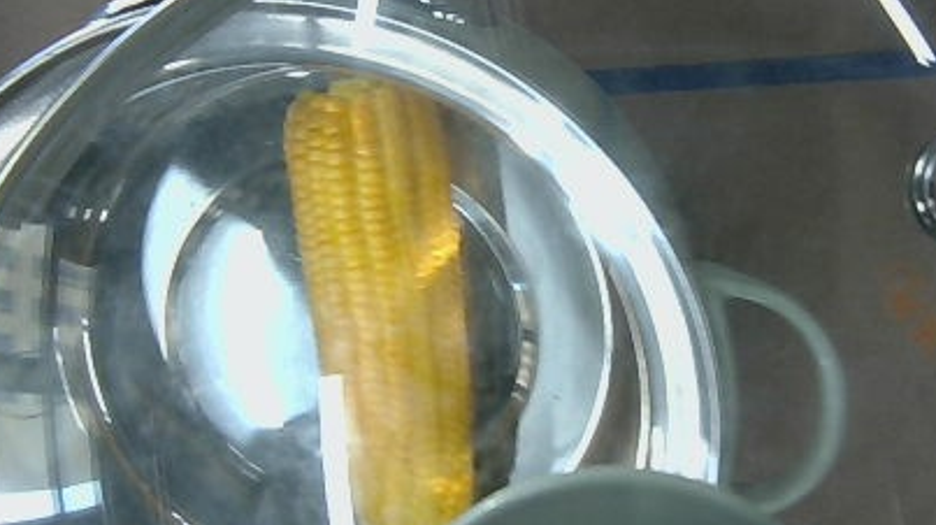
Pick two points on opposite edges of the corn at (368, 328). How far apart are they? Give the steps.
Real size ≈ 4.0 cm
Opposite edges: (317, 337), (462, 314)
Size in pixels = √((462 − 317)² + (337 − 314)²) = 147 px
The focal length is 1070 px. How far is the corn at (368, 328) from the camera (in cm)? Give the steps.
Distance from the camera = focal length × real size / size in pixels = 1070 × 4.0 / 147 = 29.1 cm
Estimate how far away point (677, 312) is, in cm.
27.7
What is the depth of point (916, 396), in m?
0.43
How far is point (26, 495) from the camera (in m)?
0.21
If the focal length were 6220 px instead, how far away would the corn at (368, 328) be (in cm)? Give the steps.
Distance from the camera = focal length × real size / size in pixels = 6220 × 4.0 / 147 = 169.3 cm
